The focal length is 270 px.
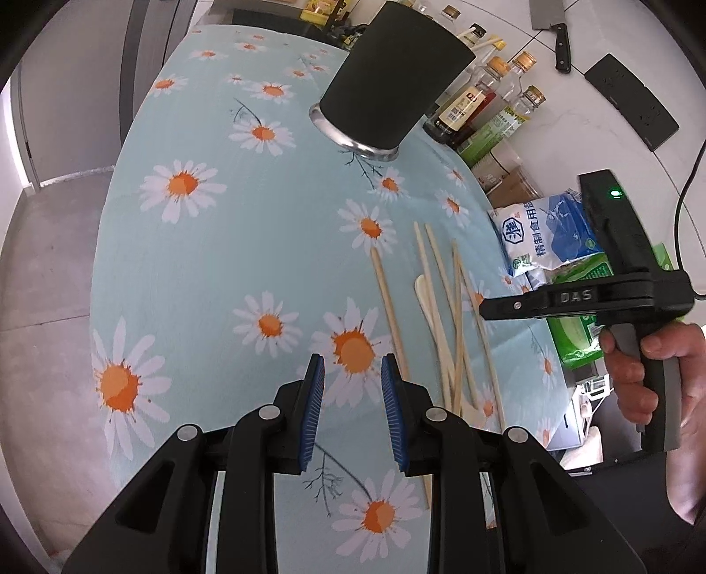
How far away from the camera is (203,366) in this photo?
0.383ft

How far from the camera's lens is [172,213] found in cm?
13.7

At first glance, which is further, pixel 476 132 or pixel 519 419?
pixel 476 132

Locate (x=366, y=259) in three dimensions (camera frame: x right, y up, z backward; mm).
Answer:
(9, 26, -200)

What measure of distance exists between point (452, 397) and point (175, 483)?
7.15 inches

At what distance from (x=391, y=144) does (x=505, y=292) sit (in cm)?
21.8

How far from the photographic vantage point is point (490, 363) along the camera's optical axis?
223 millimetres

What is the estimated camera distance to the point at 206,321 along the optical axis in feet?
0.41

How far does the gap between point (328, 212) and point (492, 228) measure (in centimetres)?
26.5

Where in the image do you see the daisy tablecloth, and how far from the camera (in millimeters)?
(212, 247), 144 millimeters

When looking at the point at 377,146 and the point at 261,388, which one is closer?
the point at 261,388

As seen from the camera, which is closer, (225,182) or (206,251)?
(206,251)

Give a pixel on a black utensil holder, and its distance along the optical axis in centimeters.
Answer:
[392, 84], 19.6 centimeters

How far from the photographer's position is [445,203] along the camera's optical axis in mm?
304

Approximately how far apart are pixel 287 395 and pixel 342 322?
0.08m

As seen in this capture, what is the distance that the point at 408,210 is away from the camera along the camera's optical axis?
0.26 meters

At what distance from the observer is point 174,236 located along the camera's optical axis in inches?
5.26

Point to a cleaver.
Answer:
[551,26]

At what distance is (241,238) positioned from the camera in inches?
6.15

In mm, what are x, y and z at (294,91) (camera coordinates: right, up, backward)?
(-77, 260, -270)

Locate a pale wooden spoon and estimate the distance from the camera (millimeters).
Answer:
[423,292], 211 millimeters
